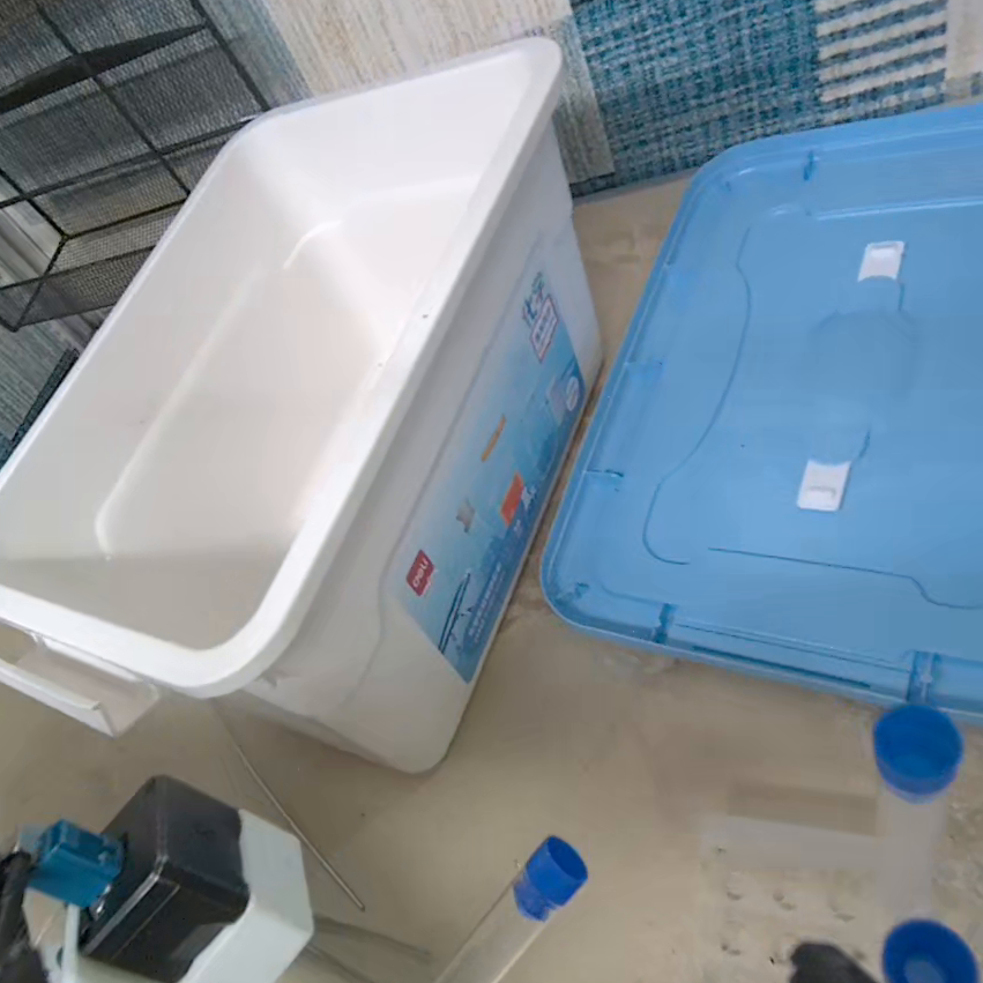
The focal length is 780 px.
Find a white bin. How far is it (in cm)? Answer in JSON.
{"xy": [258, 519], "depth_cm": 51.1}
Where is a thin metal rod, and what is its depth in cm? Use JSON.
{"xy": [365, 903], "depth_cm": 38.1}
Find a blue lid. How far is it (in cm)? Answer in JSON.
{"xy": [873, 499], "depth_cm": 35.9}
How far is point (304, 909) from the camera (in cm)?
19.1
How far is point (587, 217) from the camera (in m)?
0.569
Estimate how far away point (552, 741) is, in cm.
37.9
